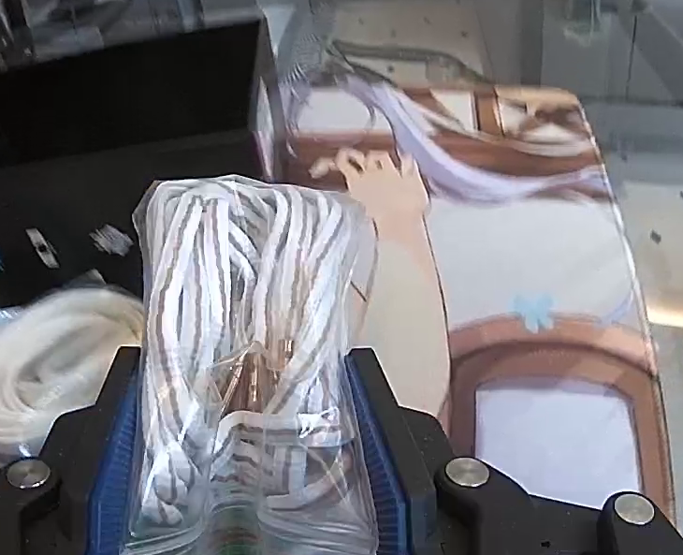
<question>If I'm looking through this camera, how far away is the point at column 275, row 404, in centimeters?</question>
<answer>About 9.9 centimeters from the camera.</answer>
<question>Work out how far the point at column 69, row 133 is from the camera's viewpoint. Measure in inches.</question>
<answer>About 11.0 inches from the camera.</answer>
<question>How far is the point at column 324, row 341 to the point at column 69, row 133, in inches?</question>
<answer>Roughly 9.4 inches.</answer>
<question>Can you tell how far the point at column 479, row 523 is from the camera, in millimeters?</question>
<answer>I'd say 73 millimeters.</answer>
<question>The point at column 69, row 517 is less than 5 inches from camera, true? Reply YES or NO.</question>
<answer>YES</answer>
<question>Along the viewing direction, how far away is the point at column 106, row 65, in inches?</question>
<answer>It's about 9.9 inches away.</answer>
